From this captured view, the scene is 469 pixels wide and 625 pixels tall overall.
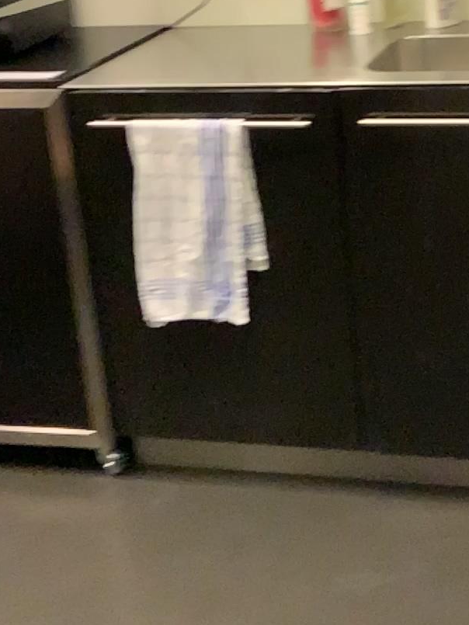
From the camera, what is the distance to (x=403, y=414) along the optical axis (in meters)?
2.54

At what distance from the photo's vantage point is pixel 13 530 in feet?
8.80

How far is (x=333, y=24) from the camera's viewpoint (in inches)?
110

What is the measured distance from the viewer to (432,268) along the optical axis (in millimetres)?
2377

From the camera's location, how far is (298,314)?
2.51 m

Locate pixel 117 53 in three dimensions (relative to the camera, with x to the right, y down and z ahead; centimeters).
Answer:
(-29, -64, 305)

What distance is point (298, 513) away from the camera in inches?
103

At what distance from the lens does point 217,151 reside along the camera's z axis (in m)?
2.37

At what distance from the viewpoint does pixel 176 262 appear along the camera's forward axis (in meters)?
2.49

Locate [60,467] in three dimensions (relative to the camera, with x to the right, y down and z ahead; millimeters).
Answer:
(-387, 339, 2877)

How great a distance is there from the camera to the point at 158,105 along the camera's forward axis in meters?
2.38
